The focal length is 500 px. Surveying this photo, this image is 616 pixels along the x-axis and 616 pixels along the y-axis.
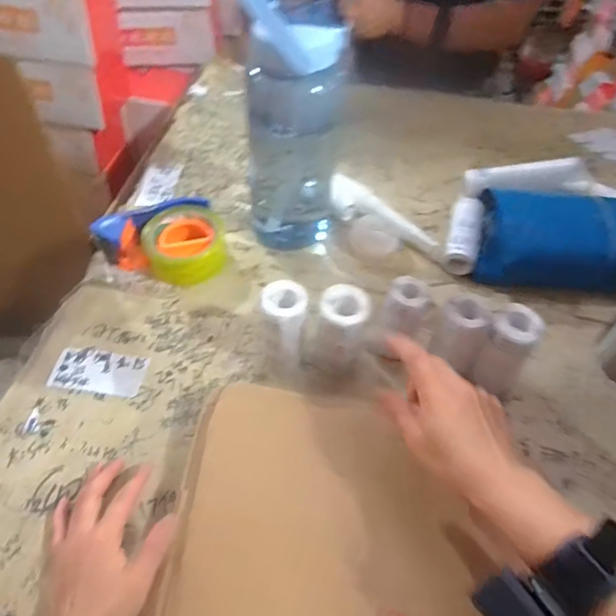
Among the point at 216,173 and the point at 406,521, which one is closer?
the point at 406,521

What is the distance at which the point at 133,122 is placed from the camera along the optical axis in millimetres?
1117

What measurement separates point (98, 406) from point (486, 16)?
0.986 m

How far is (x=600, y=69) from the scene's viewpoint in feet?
6.886

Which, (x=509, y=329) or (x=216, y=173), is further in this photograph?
(x=216, y=173)

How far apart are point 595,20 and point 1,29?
2377mm

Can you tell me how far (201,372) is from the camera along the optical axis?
0.556 meters

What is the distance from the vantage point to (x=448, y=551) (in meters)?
0.425

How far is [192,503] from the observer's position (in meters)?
0.437

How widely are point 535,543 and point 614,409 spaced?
28.6cm

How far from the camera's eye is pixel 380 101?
3.064ft

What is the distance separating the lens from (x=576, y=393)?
22.42 inches

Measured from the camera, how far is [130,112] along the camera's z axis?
1103 millimetres

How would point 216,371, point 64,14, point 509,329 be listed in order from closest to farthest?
point 509,329, point 216,371, point 64,14

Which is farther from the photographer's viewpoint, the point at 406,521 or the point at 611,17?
the point at 611,17

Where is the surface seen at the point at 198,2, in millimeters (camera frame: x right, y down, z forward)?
(-227, -626, 1044)

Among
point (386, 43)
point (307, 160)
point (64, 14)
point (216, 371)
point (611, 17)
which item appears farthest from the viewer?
point (611, 17)

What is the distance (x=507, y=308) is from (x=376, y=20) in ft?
2.363

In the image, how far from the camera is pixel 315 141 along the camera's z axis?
610mm

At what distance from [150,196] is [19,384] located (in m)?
0.339

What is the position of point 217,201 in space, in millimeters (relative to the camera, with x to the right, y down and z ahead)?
(-137, -159, 752)

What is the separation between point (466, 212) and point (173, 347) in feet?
1.397

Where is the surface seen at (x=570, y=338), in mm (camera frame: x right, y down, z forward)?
(312, 36, 610)
